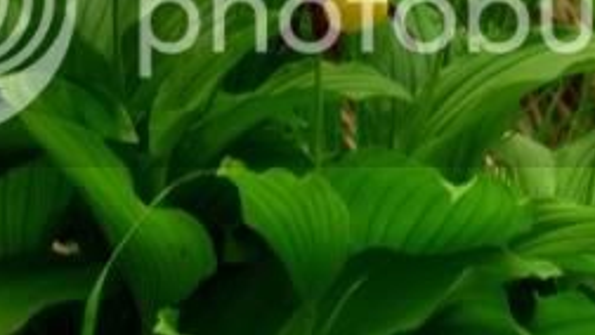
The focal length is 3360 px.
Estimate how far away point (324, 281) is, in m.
1.290
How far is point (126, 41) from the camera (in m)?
1.352
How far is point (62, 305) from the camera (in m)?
1.368
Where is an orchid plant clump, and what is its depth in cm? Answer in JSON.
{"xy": [336, 156], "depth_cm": 138.7}
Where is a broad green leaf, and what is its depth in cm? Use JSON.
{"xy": [121, 211], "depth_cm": 128.6}
